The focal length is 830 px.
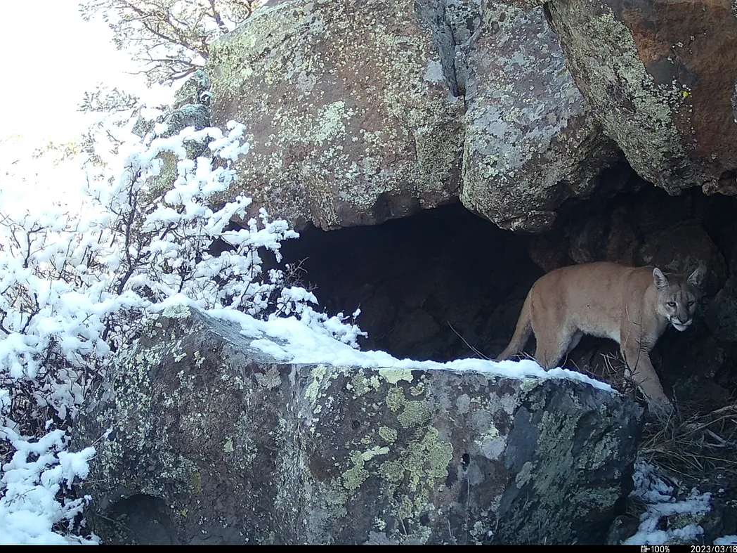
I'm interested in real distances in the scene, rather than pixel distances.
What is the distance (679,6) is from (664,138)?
0.71m

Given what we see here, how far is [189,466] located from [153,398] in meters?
0.36

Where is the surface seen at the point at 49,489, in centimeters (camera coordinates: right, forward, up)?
(-126, 325, -84)

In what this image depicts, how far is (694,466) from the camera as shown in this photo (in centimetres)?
459

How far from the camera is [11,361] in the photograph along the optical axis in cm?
378

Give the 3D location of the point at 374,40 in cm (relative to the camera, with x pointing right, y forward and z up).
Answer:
(5, 599, 170)

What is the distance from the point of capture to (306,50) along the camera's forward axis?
6.32 meters

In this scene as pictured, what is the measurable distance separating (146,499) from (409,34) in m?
3.72

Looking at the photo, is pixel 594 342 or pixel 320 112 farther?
pixel 594 342

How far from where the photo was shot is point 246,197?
6334mm

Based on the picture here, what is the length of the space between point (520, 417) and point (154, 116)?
3.61 metres

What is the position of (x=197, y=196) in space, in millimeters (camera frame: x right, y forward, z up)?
(-1163, 5607, 543)

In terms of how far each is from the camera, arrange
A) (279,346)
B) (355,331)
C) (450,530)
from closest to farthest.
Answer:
(450,530), (279,346), (355,331)

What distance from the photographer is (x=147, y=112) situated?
214 inches

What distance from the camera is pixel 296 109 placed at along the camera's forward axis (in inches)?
247

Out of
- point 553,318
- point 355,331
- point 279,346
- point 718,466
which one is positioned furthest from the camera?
point 553,318

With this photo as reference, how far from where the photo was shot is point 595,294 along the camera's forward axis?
661 centimetres

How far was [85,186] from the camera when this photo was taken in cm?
481

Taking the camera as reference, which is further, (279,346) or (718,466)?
(718,466)

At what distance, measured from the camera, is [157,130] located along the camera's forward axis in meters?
5.00

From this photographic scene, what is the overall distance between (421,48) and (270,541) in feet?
12.3

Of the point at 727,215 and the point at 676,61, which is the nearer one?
the point at 676,61

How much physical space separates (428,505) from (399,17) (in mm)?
3979
